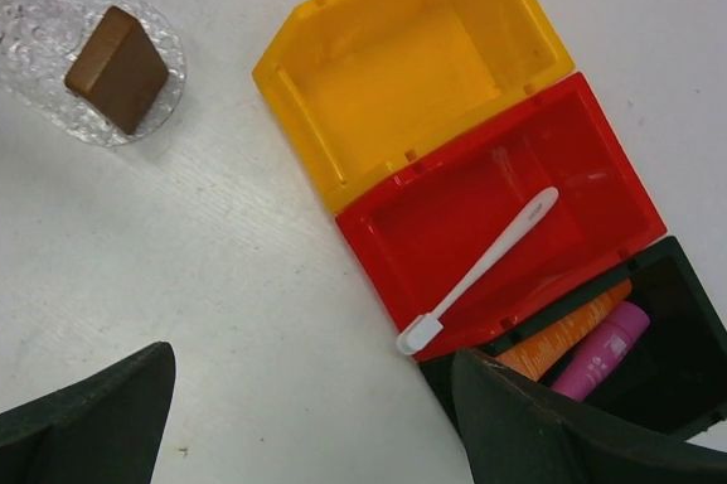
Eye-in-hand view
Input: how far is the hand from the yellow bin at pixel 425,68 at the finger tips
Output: approximately 12.5 inches
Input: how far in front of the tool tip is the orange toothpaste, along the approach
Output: approximately 4.8 inches
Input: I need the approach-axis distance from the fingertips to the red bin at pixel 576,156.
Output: approximately 8.5 inches
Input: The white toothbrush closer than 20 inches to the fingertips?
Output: yes
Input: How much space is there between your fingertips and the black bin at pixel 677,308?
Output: approximately 12.2 inches
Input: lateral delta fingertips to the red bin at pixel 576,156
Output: 7.2 inches right
